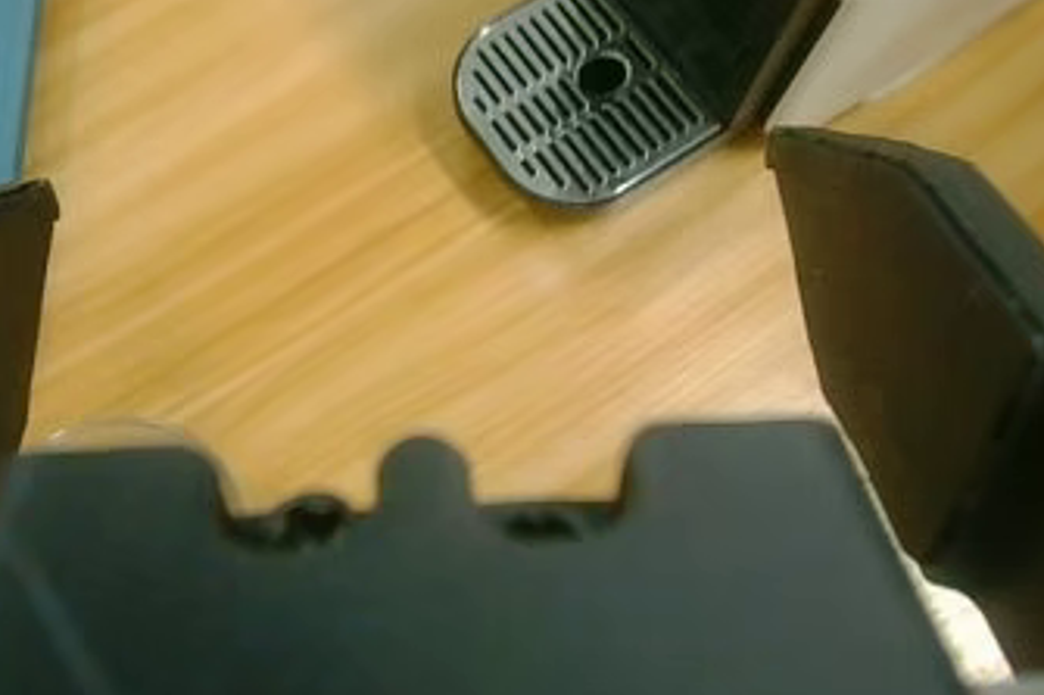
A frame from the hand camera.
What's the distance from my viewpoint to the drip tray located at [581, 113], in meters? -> 0.334 meters
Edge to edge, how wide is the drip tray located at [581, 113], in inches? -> 2.9 inches
